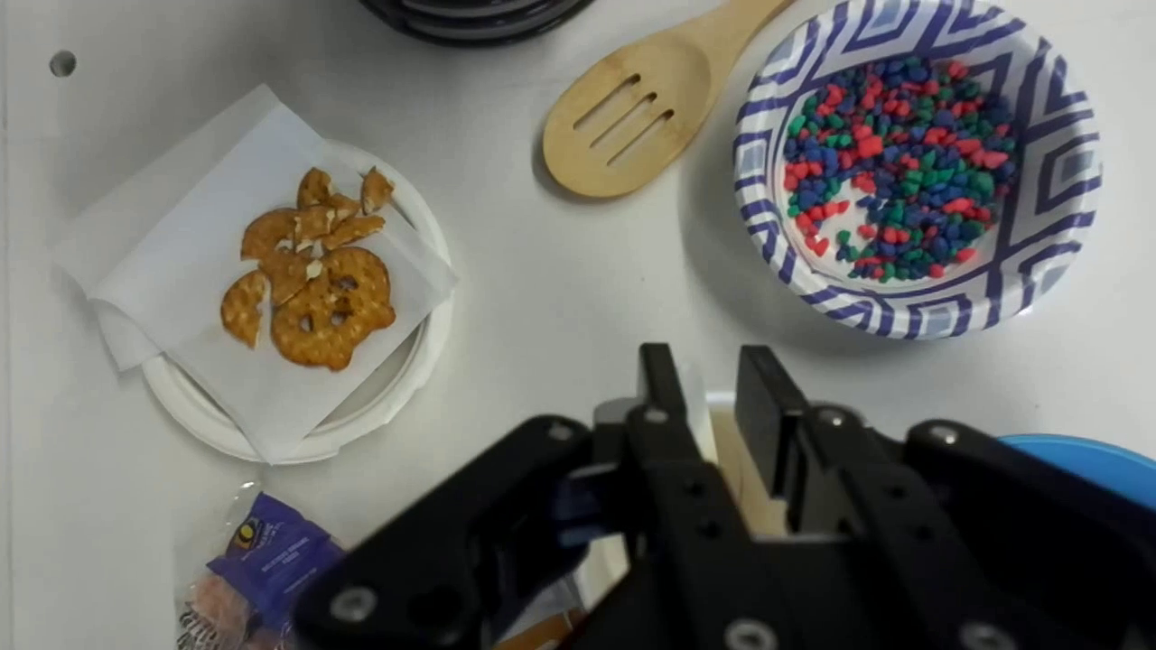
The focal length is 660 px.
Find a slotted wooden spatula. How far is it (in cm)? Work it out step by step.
Position in the image: (628, 116)
Endpoints: (629, 45), (703, 119)
Apparent size = √((703 − 629)² + (119 − 45)²) = 105 px
Real size ≈ 5.0 cm
Distance from the camera = focal length × real size / apparent size = 660 × 5.0 / 105 = 31.4 cm
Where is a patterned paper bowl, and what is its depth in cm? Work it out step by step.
Position in the image: (869, 30)
Endpoints: (735, 169), (1101, 169)
Apparent size = 1101 − 735 = 366 px
Real size ≈ 14.8 cm
Distance from the camera = focal length × real size / apparent size = 660 × 14.8 / 366 = 26.7 cm
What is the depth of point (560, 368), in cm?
31.5
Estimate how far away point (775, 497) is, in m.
0.141
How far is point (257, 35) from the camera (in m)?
0.344
